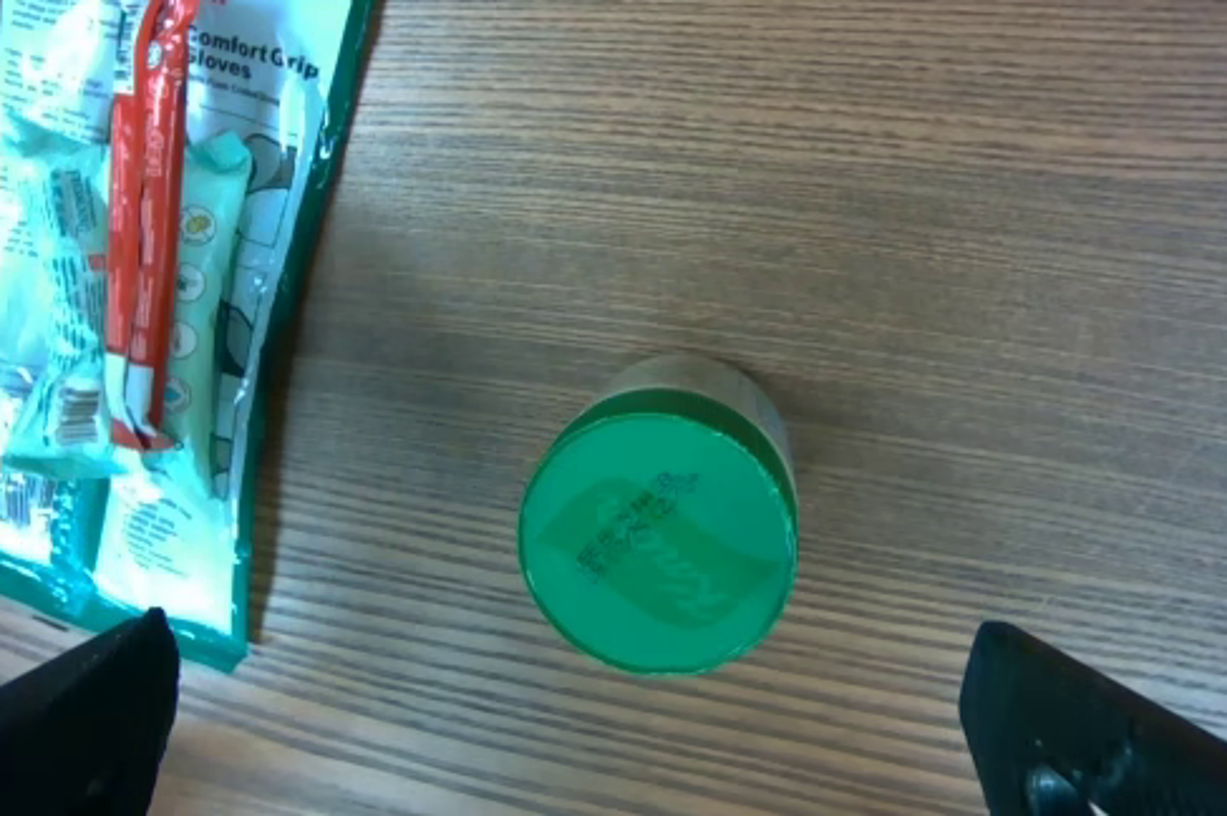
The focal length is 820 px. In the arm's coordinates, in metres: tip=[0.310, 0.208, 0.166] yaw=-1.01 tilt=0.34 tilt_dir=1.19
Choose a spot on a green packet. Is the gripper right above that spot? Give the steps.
Green packet: pixel (91, 542)
Going straight down, the gripper lands at: (655, 454)
Offset right in the image ≈ -0.228 m
Offset up in the image ≈ -0.070 m
Image right, in the arm's axes = (cos(yaw), sin(yaw)) = (cos(-1.01), sin(-1.01)) = (0.532, -0.847)
Image up, in the arm's axes = (-sin(yaw), cos(yaw)) = (0.847, 0.532)
Move = offset right * image right + offset up * image up = -0.228 * (0.532, -0.847) + (-0.070) * (0.847, 0.532) = (-0.181, 0.156) m
New position = tip + move = (0.310, 0.208) + (-0.181, 0.156) = (0.129, 0.364) m
Distance to move = sqrt((-0.181)^2 + 0.156^2) = 0.239 m
Lined up (within 0.02 m)? 0.239 >= 0.02, so no
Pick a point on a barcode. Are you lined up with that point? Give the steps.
Barcode: pixel (81, 399)
Going straight down, the gripper lands at: (655, 454)
Offset right in the image ≈ -0.201 m
Offset up in the image ≈ -0.006 m (measured parallel to the ground, though from here the point appears above the landing spot)
Image right, in the arm's axes = (cos(yaw), sin(yaw)) = (cos(-1.01), sin(-1.01)) = (0.532, -0.847)
Image up, in the arm's axes = (-sin(yaw), cos(yaw)) = (0.847, 0.532)
Move = offset right * image right + offset up * image up = -0.201 * (0.532, -0.847) + (-0.006) * (0.847, 0.532) = (-0.112, 0.167) m
New position = tip + move = (0.310, 0.208) + (-0.112, 0.167) = (0.198, 0.375) m
Distance to move = sqrt((-0.112)^2 + 0.167^2) = 0.201 m
Lined up (within 0.02 m)? 0.201 >= 0.02, so no
